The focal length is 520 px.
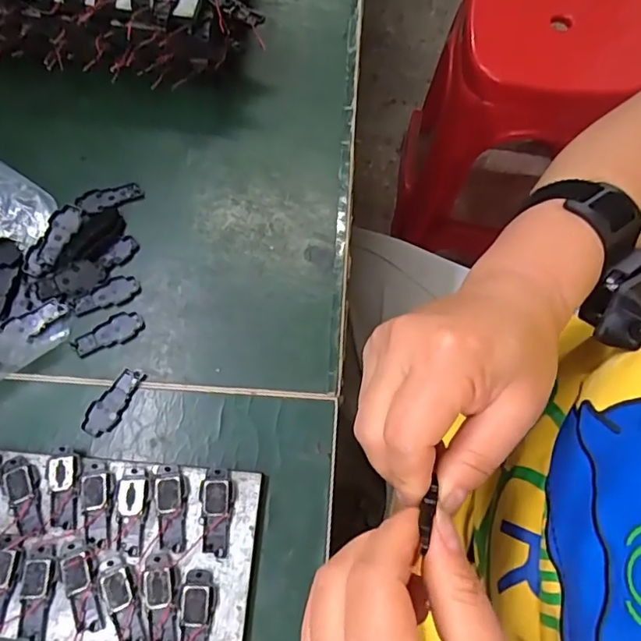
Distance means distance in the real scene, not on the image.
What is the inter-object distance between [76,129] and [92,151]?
0.89 inches

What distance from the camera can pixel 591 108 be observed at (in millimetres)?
735

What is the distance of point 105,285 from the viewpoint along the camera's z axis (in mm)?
299

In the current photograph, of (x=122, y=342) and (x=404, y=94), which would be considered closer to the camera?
(x=122, y=342)

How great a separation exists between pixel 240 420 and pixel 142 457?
52 millimetres

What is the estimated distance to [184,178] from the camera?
1.079 ft

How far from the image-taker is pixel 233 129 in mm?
346

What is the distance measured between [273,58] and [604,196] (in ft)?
0.74

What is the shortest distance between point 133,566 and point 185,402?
7.9 centimetres

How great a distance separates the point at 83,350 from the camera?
0.937 ft

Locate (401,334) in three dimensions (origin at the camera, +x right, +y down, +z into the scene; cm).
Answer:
(3.4, 0.6, 21.9)

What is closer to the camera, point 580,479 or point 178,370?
point 580,479

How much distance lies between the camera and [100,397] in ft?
0.90

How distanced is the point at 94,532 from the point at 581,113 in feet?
2.61

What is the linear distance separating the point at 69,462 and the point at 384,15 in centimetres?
144.9

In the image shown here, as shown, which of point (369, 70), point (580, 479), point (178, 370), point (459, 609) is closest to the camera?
point (459, 609)

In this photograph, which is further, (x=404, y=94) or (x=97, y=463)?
(x=404, y=94)

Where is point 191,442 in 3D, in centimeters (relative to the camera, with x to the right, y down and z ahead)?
(-6.6, 6.2, 26.7)

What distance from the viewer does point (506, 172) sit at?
4.019 ft

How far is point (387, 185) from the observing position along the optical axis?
121.8 centimetres

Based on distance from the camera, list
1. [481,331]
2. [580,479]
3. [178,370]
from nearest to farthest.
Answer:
1. [481,331]
2. [580,479]
3. [178,370]

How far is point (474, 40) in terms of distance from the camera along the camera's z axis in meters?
0.76

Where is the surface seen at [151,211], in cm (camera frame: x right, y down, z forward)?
(-10.3, -6.6, 31.9)
